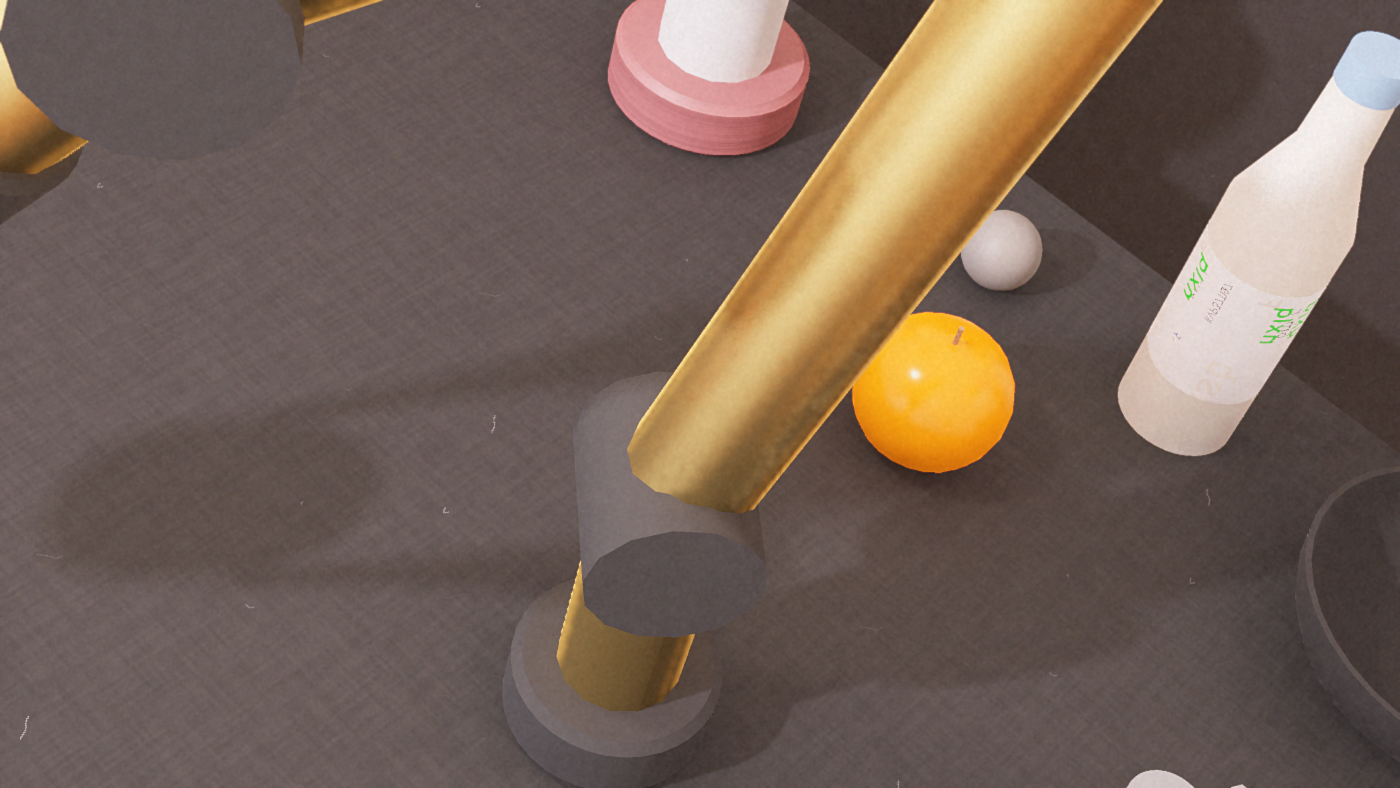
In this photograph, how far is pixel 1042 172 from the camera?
1.554 metres

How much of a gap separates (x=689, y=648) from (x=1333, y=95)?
357mm

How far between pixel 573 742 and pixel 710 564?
12.2 centimetres

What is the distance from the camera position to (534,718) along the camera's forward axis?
2.518 feet

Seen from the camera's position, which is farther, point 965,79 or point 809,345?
point 809,345

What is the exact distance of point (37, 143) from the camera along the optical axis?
19.08 inches

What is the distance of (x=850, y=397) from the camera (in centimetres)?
95.2

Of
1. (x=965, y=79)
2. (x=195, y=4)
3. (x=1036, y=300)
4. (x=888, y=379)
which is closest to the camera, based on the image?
(x=195, y=4)

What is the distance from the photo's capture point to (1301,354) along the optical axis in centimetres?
146.6

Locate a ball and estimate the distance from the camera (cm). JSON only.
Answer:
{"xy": [1003, 251], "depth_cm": 99.0}

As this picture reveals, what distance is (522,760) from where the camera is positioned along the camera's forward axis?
0.788 m

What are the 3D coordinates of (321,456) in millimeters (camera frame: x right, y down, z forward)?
(-166, 27, 865)

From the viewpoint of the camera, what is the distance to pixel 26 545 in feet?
2.645

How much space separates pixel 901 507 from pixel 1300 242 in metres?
0.213

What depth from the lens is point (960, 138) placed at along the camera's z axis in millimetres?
554

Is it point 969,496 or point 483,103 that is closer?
point 969,496

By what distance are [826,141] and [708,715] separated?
39.6cm

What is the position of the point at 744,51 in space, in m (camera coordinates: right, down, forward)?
(0.023, -0.176, 1.016)
